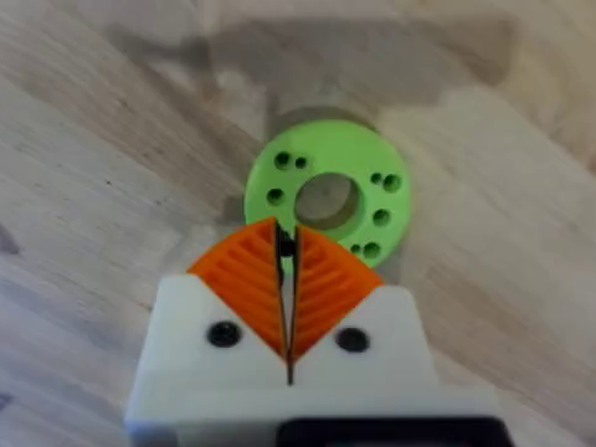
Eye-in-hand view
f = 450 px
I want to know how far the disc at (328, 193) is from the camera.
about 25.3 centimeters
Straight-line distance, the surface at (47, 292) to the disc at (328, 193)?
about 17.3 centimeters
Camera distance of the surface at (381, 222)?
about 24.7 centimeters
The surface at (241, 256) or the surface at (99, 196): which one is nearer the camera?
the surface at (241, 256)
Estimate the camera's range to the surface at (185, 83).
about 23.1 centimeters
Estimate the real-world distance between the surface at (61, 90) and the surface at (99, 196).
about 5.8 centimeters
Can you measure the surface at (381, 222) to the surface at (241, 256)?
about 9.9 centimeters
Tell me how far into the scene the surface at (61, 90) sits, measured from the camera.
about 22.7 centimeters
